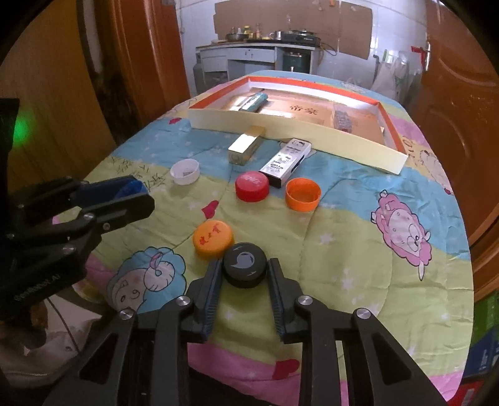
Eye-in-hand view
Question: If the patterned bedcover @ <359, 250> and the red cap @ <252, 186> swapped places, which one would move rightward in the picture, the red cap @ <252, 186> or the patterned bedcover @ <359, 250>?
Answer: The red cap

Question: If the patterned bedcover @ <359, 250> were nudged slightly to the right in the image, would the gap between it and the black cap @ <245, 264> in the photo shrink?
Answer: No

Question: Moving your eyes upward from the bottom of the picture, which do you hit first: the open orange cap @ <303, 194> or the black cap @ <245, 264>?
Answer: The black cap

